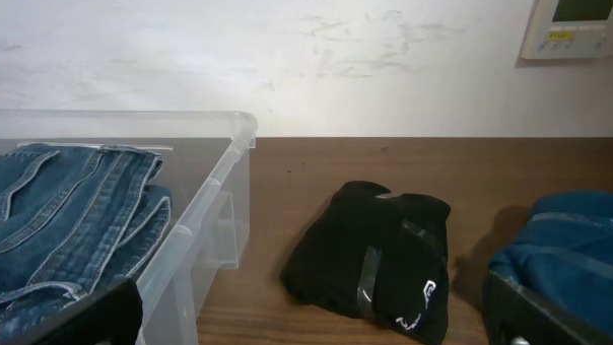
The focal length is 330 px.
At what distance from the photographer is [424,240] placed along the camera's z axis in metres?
0.299

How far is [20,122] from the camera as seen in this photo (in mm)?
352

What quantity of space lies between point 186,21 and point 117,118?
0.272 meters

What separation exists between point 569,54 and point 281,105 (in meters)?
0.494

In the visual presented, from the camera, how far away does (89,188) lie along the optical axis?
286mm

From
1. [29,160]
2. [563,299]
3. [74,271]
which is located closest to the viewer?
[74,271]

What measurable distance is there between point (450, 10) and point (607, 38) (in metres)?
0.263

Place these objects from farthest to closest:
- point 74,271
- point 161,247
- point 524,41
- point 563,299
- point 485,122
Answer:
point 485,122, point 524,41, point 563,299, point 74,271, point 161,247

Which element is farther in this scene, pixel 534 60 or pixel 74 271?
pixel 534 60

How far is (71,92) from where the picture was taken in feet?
1.962

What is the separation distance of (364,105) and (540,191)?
302 millimetres

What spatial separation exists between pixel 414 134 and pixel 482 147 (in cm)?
11.9

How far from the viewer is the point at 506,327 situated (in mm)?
80

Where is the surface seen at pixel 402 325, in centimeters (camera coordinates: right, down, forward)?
(7.3, 11.7, 25.2)

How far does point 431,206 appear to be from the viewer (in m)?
0.364

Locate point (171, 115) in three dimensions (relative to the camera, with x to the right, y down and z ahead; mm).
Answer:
(-144, -61, 345)

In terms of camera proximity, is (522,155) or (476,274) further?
(522,155)

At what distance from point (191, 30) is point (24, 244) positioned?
1.392 feet

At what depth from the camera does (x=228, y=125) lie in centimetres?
33.8

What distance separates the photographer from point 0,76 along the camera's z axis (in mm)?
584

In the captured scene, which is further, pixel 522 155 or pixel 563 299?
pixel 522 155

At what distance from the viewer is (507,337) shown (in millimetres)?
80

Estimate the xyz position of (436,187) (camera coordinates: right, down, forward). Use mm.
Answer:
(186, 21, 476)
